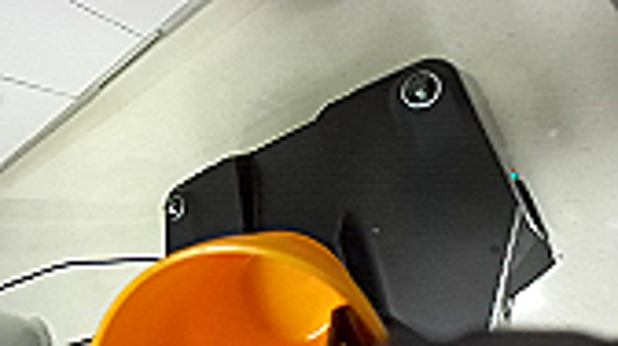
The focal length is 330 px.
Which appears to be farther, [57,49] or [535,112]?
[57,49]

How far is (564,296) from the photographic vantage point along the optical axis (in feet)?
1.903

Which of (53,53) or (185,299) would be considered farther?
(53,53)

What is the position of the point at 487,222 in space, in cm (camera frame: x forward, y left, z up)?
(39.2, -21.1, -5.9)

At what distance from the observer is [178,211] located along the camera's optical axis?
705 millimetres

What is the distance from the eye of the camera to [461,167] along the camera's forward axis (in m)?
0.423

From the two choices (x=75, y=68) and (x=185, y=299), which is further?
(x=75, y=68)

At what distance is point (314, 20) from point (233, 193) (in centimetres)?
57.3

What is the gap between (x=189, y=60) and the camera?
3.924 ft

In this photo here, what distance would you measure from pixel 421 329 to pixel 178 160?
39.03 inches

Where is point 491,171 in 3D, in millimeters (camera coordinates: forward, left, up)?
(403, -222, 2)

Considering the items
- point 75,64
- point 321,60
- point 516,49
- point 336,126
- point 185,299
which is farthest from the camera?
point 75,64

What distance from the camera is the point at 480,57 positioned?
702 millimetres

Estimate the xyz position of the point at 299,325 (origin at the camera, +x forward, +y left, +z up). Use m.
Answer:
(0.176, 0.005, -0.081)

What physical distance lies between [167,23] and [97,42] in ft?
0.741

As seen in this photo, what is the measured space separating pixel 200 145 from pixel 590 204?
1.017 m

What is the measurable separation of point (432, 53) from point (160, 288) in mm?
778

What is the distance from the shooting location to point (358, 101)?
20.66 inches

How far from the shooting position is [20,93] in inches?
46.08

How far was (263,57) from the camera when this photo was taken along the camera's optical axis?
101.2 cm

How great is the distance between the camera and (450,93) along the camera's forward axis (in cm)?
45.0

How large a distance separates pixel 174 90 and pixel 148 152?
0.258 m

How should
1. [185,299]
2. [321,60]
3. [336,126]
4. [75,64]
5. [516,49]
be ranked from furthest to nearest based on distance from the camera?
[75,64]
[321,60]
[516,49]
[336,126]
[185,299]
